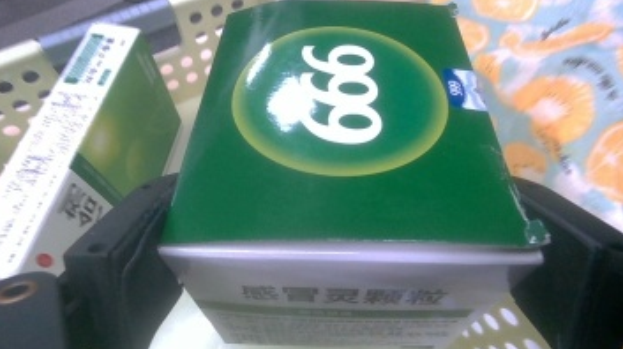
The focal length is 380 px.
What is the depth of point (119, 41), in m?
0.208
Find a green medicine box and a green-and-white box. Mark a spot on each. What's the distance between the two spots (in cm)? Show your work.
Green medicine box: at (352, 237), depth ≈ 6.6 cm
Green-and-white box: at (96, 141), depth ≈ 18.7 cm
Offset across the image ≈ 11.1 cm
Depth offset = 18.7 - 6.6 = 12.1 cm
Total distance = √(offset across the image² + depth offset²) = √(11.1² + 12.1²) = 16.4 cm
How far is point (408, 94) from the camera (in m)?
0.085
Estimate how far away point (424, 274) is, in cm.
6.8
